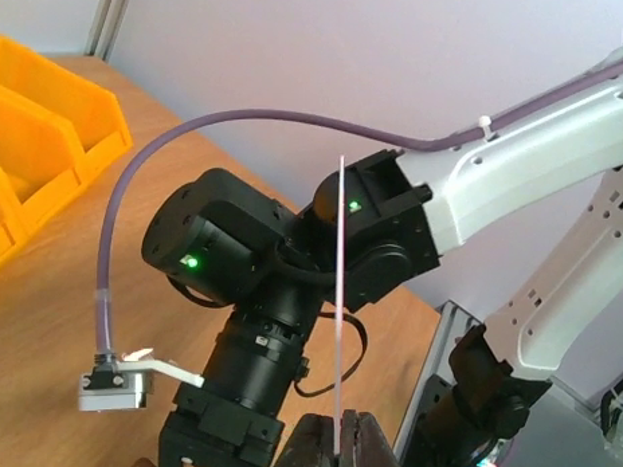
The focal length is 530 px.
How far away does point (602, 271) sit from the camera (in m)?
0.40

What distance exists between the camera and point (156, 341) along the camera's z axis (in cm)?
48.0

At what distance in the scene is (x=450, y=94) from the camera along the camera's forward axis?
0.73 m

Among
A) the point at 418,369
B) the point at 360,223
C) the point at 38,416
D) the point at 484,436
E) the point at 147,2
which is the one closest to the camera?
the point at 360,223

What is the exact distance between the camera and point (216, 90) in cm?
85.6

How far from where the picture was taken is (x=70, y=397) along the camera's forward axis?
0.40m

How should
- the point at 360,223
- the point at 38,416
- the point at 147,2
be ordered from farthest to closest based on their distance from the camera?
the point at 147,2
the point at 38,416
the point at 360,223

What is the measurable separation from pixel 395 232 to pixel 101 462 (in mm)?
265

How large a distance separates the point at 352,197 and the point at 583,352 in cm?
62.2

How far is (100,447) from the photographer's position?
14.89 inches

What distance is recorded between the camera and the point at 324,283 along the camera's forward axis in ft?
1.05

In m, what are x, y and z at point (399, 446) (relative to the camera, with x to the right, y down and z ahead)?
(0.090, 0.217, 0.522)

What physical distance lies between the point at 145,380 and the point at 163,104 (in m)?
0.67

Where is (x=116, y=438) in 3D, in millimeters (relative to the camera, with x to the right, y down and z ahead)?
(-146, 153, 391)

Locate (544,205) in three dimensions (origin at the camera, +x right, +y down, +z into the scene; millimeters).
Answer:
(331, -39, 733)

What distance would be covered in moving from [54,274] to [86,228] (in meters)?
0.08

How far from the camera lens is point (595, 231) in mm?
400

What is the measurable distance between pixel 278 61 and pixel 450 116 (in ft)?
0.89

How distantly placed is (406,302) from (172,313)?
1.208 ft

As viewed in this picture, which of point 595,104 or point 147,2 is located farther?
point 147,2

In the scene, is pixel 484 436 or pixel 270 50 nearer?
pixel 484 436

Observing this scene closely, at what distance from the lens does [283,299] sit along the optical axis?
0.33 meters

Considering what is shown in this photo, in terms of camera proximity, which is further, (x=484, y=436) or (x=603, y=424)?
(x=603, y=424)
